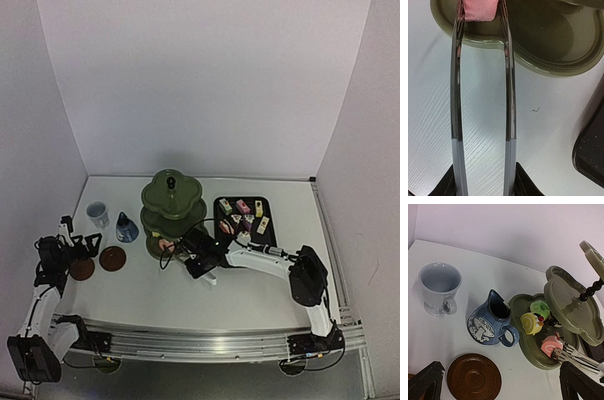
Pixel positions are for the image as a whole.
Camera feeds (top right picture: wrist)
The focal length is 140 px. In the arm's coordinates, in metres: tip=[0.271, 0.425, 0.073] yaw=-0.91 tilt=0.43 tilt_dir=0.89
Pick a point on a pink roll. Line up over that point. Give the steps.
Pink roll: at (480, 10)
Where the gripper would land: (492, 138)
Error right in the picture ≈ -0.007 m
Error up in the picture ≈ 0.142 m
Picture right, in the arm's axes = (cos(yaw), sin(yaw)) = (cos(-0.91), sin(-0.91)) = (0.614, -0.790)
Picture up, in the arm's axes = (-sin(yaw), cos(yaw)) = (0.790, 0.614)
Move = error right × picture right + error up × picture up = -0.007 × (0.614, -0.790) + 0.142 × (0.790, 0.614) = (0.108, 0.093) m
New position = tip + move = (0.271, 0.425) + (0.108, 0.093) = (0.379, 0.518) m
Distance to move = √(0.108² + 0.093²) = 0.143 m
Lined up to begin with (within 0.02 m)? 0.143 ≥ 0.02, so no
